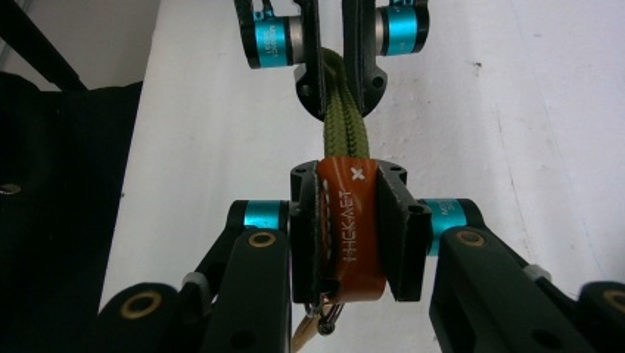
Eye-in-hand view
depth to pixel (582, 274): 18.8cm
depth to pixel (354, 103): 10.8cm
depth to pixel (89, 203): 33.9cm
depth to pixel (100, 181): 35.0cm
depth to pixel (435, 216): 7.4cm
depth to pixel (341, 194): 7.7cm
